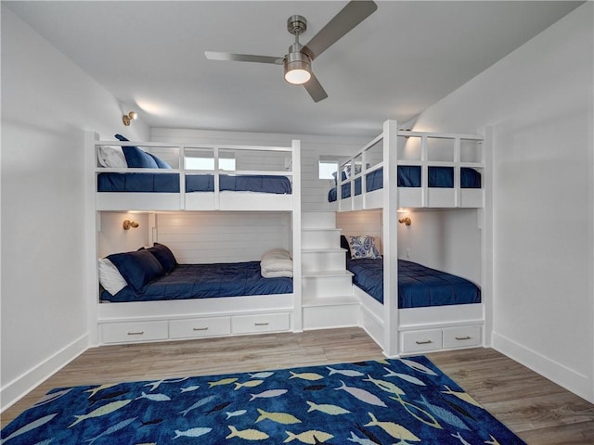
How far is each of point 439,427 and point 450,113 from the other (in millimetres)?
3073

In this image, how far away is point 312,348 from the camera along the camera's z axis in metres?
2.51

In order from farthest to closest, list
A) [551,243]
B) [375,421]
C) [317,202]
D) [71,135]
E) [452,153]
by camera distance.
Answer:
[317,202], [452,153], [71,135], [551,243], [375,421]

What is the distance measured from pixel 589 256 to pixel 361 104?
2598 millimetres

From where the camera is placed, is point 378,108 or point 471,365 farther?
point 378,108

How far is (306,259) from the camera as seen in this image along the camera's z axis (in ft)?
10.7

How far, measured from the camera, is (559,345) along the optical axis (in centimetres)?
194

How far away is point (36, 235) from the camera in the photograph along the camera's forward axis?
6.48 ft

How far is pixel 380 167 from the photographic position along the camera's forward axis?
249 centimetres

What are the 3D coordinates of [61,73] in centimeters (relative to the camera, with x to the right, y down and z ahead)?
(-201, -127, 227)

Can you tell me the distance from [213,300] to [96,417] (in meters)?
1.23

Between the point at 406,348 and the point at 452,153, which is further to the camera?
the point at 452,153

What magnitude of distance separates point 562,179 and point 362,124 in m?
2.60

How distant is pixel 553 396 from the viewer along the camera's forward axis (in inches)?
71.0

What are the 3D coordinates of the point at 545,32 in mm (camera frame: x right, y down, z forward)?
(1907, -1458, 2035)

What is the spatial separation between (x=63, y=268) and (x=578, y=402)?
3.96 m

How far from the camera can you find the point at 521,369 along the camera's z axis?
2.12 metres

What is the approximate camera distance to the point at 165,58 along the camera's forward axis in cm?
237

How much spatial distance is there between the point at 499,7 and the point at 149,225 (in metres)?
4.47

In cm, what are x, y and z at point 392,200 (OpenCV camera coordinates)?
(83, -19, 232)

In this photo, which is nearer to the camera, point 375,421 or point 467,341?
point 375,421

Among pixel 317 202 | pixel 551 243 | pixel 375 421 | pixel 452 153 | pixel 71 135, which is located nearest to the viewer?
pixel 375 421

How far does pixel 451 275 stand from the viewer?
2.89m
